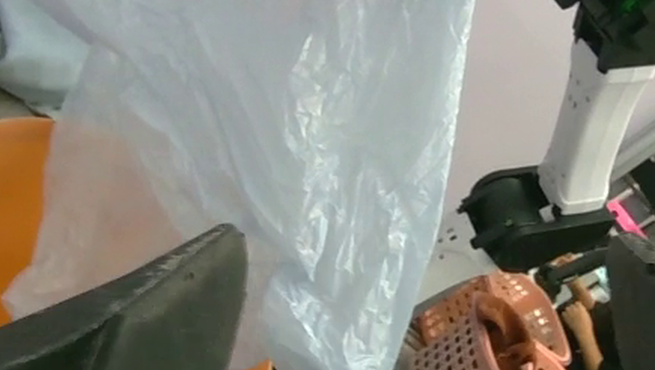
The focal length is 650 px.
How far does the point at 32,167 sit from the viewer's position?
46.6cm

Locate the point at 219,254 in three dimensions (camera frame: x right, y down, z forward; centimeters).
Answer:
(-2.1, 1.4, 13.5)

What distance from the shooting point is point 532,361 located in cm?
107.4

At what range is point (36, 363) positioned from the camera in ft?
0.257

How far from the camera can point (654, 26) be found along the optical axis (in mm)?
457

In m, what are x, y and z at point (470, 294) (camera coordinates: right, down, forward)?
(0.253, 0.191, 1.122)

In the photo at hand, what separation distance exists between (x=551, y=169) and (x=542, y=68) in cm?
30.8

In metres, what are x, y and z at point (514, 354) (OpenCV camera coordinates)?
(0.310, 0.281, 1.052)

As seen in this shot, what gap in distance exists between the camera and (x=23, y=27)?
30.79 inches

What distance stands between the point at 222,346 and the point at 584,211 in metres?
0.552

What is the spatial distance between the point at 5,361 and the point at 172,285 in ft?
0.118

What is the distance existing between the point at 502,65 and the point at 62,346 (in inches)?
33.98

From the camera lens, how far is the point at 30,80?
2.549ft

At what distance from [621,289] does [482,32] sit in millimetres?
779

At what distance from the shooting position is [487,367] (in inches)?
36.10

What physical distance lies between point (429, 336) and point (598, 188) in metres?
0.613

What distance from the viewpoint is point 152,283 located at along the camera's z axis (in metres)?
0.110

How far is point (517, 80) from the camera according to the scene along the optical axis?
890mm
